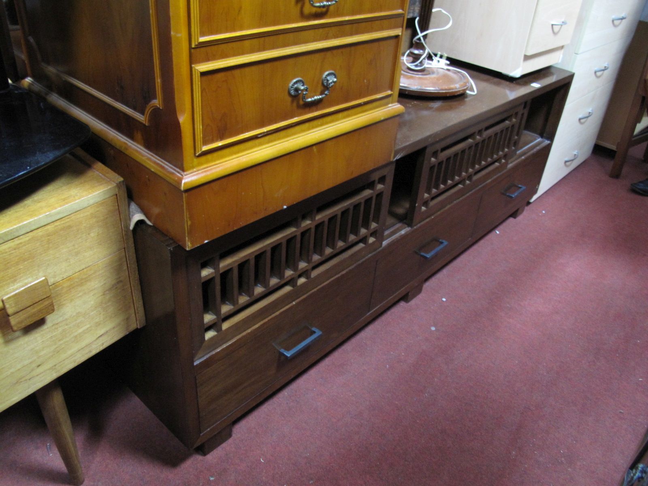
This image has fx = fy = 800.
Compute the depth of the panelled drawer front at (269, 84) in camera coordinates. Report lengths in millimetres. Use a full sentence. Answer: The panelled drawer front at (269, 84) sits 1411mm from the camera.
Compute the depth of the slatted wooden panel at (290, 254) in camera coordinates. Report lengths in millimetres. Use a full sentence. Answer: The slatted wooden panel at (290, 254) sits 1729mm from the camera.
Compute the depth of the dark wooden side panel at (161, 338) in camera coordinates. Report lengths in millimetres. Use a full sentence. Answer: The dark wooden side panel at (161, 338) sits 1620mm from the camera.
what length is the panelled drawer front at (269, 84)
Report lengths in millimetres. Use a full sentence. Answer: The longest visible dimension of the panelled drawer front at (269, 84) is 369mm.
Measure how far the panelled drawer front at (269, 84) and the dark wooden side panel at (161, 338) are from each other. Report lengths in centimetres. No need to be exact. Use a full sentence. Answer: The segment joining the panelled drawer front at (269, 84) and the dark wooden side panel at (161, 338) has a length of 56cm.
